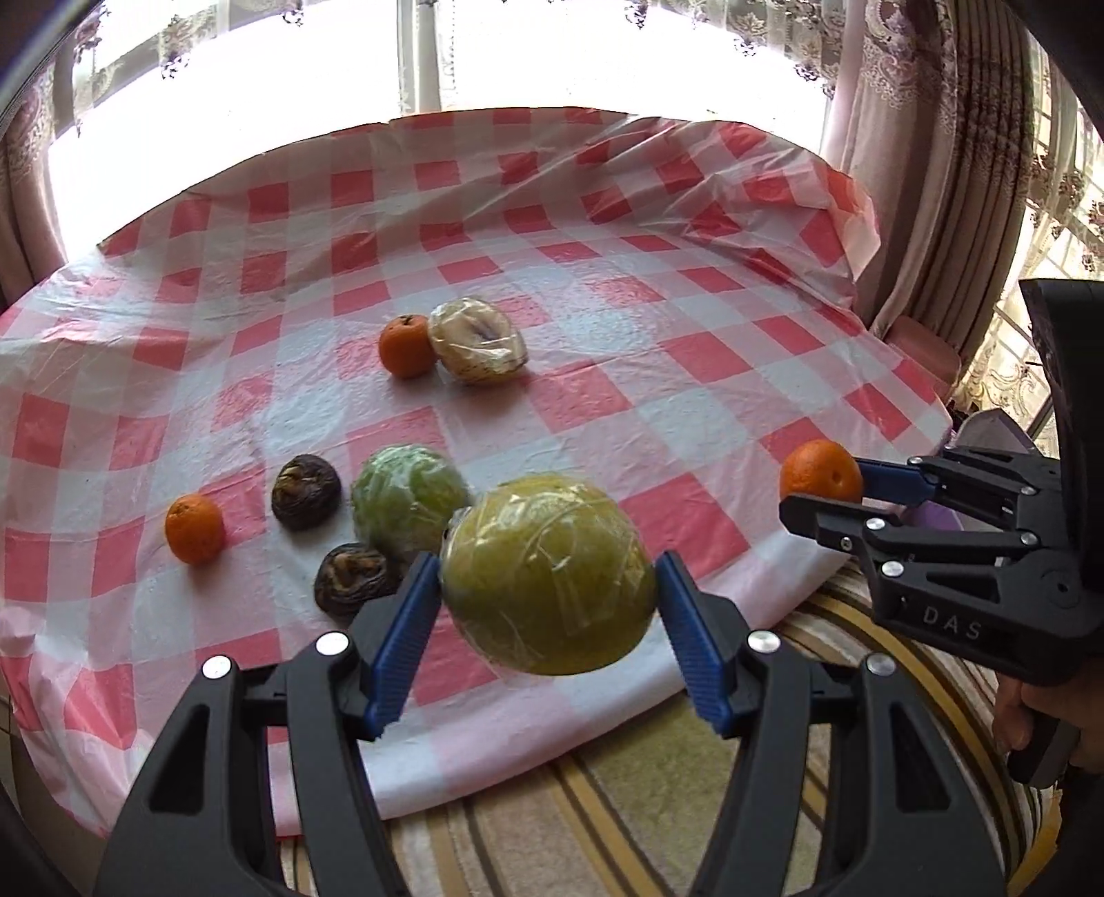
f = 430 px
Prompt: Suppose the green fruit near <546, 571> gets packed so it sits right over the orange near <193, 521>. In the photo, does the green fruit near <546, 571> move right or left?
Response: left

Prompt: Suppose a coordinate system puts the tangerine near <408, 353> at a lower x than the orange near <193, 521>. Toward which image side, left or right, does x increase?
Response: left

Prompt: Is the claim 'the green fruit near <546, 571> is nearer the camera than the tangerine near <408, 353>' true?
Response: yes

